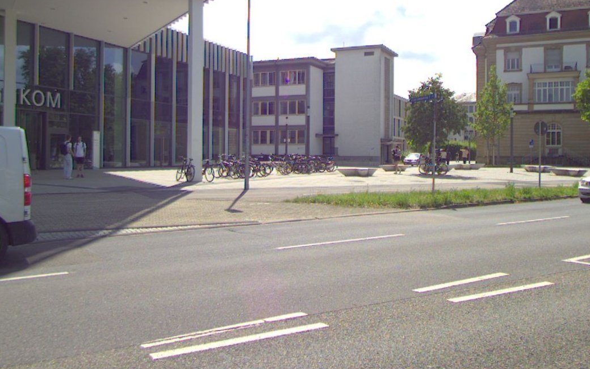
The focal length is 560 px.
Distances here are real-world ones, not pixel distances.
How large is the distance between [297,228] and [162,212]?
403 cm

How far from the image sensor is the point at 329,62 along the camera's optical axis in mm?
64169

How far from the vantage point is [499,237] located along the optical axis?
9334 millimetres

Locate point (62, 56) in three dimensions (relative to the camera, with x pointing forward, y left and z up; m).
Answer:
(32.61, 13.83, 7.34)

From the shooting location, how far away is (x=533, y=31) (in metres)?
65.5

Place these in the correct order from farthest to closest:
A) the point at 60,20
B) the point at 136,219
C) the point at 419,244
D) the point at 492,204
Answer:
the point at 60,20
the point at 492,204
the point at 136,219
the point at 419,244

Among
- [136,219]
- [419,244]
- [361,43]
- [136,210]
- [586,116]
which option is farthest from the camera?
[361,43]

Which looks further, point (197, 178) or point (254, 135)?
point (254, 135)

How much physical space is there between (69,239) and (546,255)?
746 centimetres

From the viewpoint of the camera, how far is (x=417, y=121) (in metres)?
34.4

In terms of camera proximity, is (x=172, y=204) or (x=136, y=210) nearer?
(x=136, y=210)

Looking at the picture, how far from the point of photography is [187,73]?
992 inches

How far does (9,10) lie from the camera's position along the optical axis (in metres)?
27.4

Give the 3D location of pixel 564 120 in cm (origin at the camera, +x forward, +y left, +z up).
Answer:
(6231, -2984, 686)

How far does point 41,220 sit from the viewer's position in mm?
7765

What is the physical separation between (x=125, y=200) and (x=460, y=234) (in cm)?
915

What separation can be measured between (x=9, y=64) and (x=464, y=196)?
2277 centimetres

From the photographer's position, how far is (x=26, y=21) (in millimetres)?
30269

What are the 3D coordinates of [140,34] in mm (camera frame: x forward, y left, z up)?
(33799, 9537, 8903)

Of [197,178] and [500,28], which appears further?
[500,28]

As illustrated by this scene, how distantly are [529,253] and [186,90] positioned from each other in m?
20.0

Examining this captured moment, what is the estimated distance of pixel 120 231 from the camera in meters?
10.4

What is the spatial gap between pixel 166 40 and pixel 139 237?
33.8m
